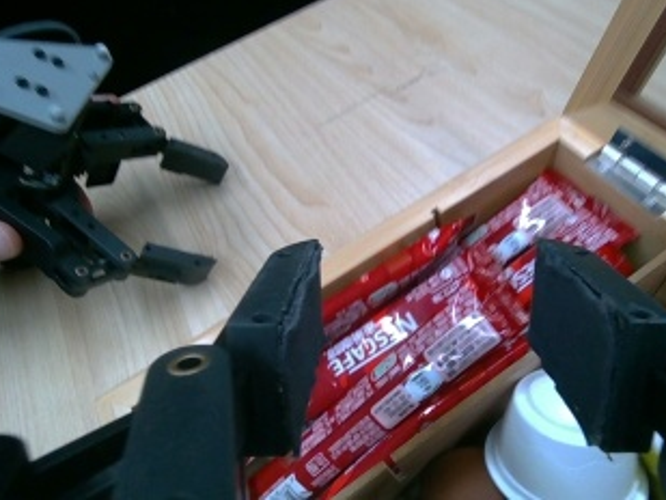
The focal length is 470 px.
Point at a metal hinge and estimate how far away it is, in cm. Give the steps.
Location: (630, 164)
Opposite edges: (625, 193), (655, 153)
Span in the image = √((655 - 625)² + (193 - 153)²) = 50 px
Real span ≈ 2.0 cm
Depth = focal length · real span / span in the image = 470 · 2.0 / 50 = 18.8 cm
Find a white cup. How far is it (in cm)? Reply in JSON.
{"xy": [544, 464], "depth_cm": 14.6}
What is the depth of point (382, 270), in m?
0.191
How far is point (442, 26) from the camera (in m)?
0.393
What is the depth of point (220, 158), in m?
0.316
